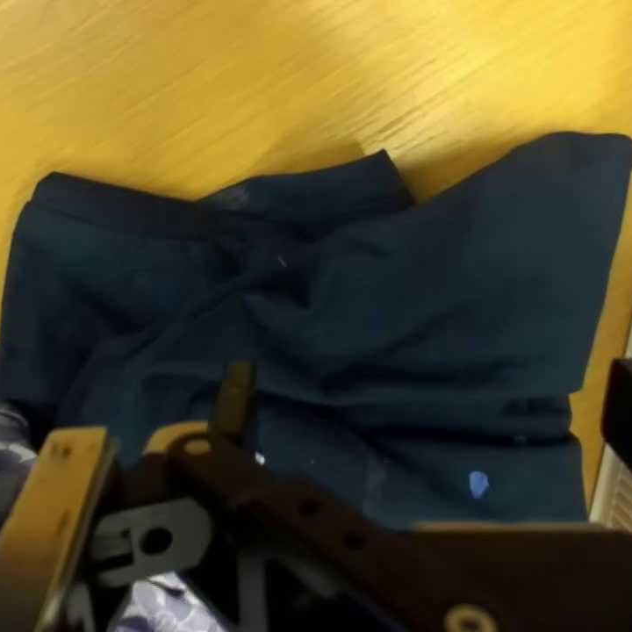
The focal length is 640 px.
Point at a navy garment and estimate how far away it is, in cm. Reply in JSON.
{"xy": [321, 307], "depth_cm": 21.0}
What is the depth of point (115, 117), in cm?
21.8
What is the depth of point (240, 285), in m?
0.220
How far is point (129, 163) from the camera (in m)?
0.223
